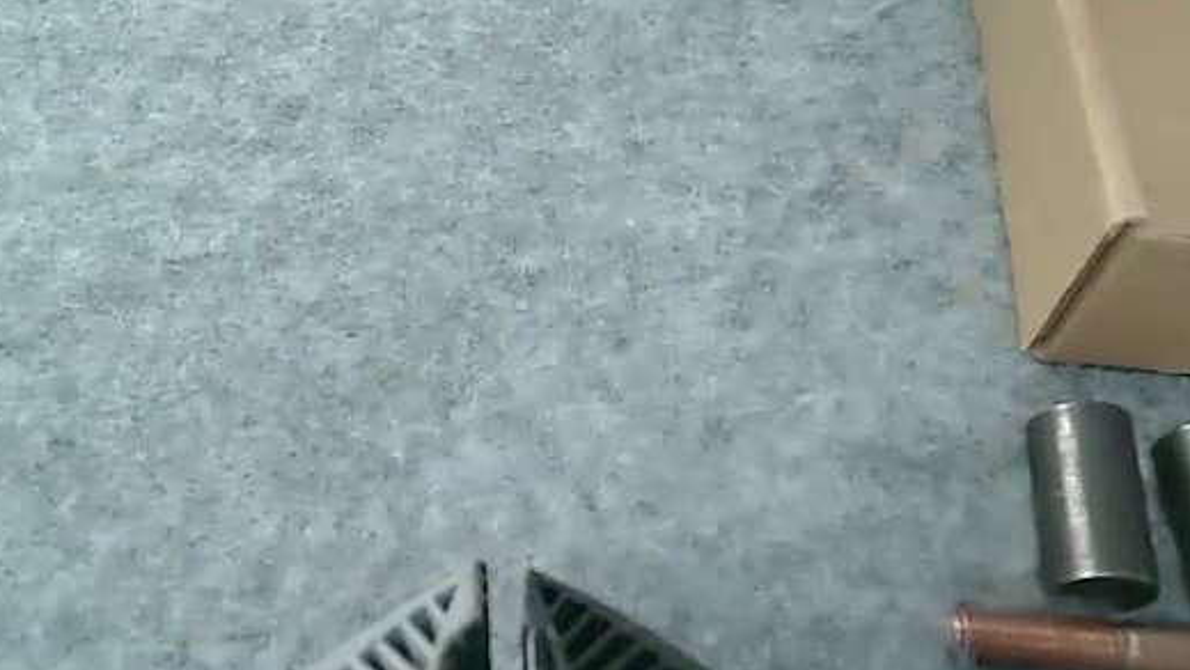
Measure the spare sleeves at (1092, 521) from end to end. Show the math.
Physical size ≈ 3.4 cm
Opposite edges: (1081, 403), (1100, 602)
Size in the image = √((1100 - 1081)² + (602 - 403)²) = 200 px
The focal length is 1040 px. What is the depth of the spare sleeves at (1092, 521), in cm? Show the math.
Depth = focal length · physical size / size in the image = 1040 · 3.4 / 200 = 17.7 cm
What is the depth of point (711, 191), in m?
0.23
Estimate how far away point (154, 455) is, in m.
0.19
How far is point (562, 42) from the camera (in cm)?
25.0
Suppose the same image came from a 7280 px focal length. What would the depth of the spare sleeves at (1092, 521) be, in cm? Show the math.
Depth = focal length · physical size / size in the image = 7280 · 3.4 / 200 = 123.8 cm
